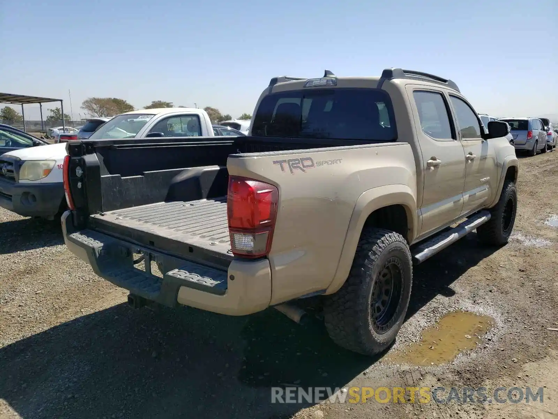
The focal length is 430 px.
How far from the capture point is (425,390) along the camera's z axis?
2975 millimetres

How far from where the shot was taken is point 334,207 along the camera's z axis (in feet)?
8.95

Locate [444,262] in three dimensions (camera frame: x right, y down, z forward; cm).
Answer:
(213, 68, 556)

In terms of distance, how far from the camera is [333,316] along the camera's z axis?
302 centimetres

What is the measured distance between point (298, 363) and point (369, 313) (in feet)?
2.27

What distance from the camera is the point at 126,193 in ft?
12.5

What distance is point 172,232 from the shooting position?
10.1 feet

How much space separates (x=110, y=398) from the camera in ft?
9.39

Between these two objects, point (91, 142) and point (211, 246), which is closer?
point (211, 246)

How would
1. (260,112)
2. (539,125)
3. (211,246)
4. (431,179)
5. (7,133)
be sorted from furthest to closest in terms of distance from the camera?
1. (539,125)
2. (7,133)
3. (260,112)
4. (431,179)
5. (211,246)

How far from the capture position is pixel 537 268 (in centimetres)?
524

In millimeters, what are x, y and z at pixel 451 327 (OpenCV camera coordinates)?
(1547, 1057, 3865)

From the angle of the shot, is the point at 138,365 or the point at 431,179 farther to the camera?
the point at 431,179

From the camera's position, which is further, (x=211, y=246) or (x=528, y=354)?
(x=528, y=354)

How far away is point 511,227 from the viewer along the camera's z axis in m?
6.28

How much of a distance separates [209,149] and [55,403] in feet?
9.21

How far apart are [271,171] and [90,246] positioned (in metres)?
1.58

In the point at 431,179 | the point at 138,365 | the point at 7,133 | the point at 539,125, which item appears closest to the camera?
the point at 138,365

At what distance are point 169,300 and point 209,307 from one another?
0.31 m

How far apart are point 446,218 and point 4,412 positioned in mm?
4002

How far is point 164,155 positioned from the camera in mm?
4266

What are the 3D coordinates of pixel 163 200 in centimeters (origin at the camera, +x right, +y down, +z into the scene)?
(-112, -9, 416)

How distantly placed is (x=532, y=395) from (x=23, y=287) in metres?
4.81
